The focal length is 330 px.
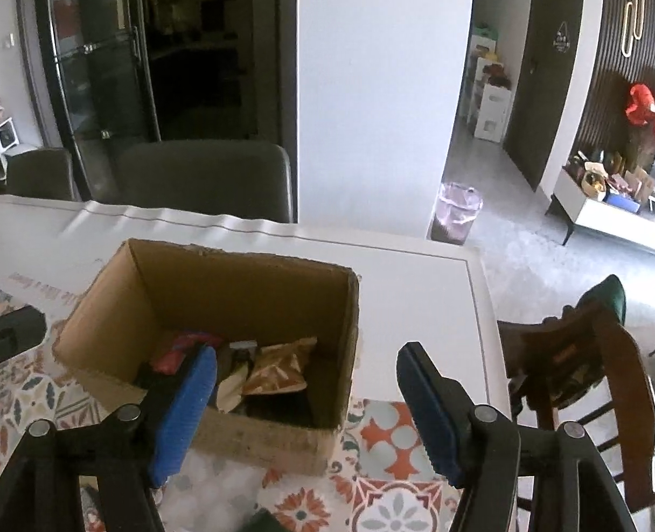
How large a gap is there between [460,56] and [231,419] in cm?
122.3

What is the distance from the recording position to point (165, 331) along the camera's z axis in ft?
1.23

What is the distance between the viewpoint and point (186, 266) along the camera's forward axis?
0.985 ft

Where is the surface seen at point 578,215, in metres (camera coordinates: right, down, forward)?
(1.556, -0.297, 1.599)

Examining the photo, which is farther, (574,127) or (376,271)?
(574,127)

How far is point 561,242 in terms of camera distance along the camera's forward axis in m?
1.81

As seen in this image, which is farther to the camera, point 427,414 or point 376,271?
point 376,271

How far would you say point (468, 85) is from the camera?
3011mm

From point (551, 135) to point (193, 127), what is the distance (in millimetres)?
2490

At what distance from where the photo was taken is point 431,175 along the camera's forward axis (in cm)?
127.4

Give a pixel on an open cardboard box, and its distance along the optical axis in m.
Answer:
(108, 312), 0.266 m

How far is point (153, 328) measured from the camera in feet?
1.17

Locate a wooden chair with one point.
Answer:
(627, 376)

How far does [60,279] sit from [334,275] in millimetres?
488

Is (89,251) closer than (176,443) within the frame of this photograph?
No

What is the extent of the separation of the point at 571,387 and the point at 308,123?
117.1 cm

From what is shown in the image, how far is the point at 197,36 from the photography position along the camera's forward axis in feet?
3.78

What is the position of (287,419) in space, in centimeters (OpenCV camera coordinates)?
(-3.8, 15.4, 30.6)

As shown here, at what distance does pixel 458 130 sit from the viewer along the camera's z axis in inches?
123.01
